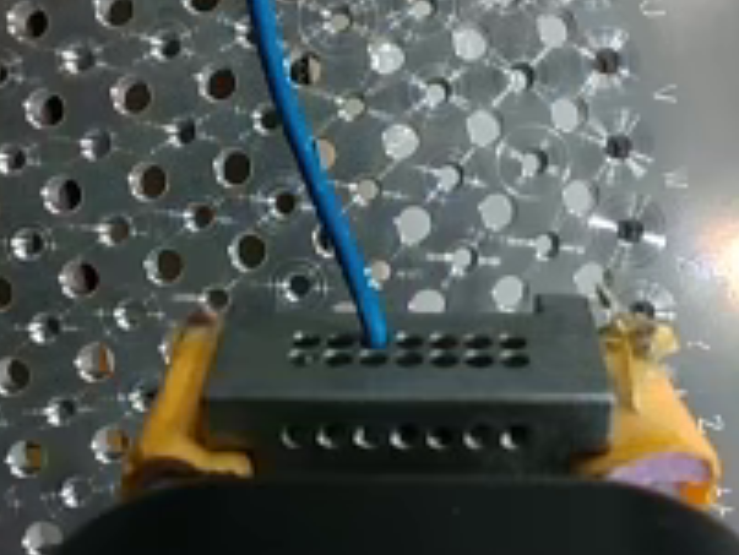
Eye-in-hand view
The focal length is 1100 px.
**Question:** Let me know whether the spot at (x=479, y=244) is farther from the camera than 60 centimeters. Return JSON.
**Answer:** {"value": false}

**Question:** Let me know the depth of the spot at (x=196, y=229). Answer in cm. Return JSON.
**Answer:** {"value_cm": 27.9}

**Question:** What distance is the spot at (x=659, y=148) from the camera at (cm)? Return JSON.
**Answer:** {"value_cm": 27.5}

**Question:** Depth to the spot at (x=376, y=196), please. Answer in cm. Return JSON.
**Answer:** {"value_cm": 27.6}

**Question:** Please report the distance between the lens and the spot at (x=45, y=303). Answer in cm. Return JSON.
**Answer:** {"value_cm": 27.8}

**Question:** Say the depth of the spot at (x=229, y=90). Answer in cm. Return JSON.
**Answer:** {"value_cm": 27.9}

